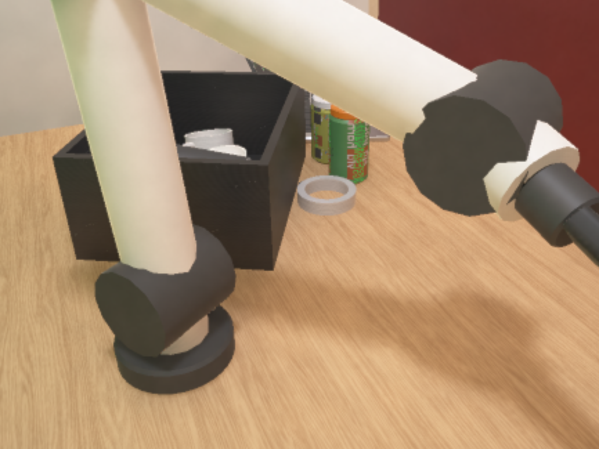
Of the spot at (x=90, y=256) and the spot at (x=238, y=126), is the latter farther from the camera? Yes
Please report the distance between the lens and the jar at (x=347, y=147). In centimetres, please. ~106.1 cm
Please tell me whether the spot at (x=401, y=205) or the spot at (x=240, y=185) is farther from the camera. The spot at (x=401, y=205)
Report the depth value at the spot at (x=240, y=310). In centimetres, please. ~81.0 cm
distance from the spot at (x=67, y=194) to the jar at (x=347, y=147)? In centimetres, please. ~46.9 cm
How far back from the lens is the spot at (x=210, y=210)? In centimetres, please. ~84.4 cm
Let me know the depth of the spot at (x=67, y=194). In centimetres, please. ~86.0 cm
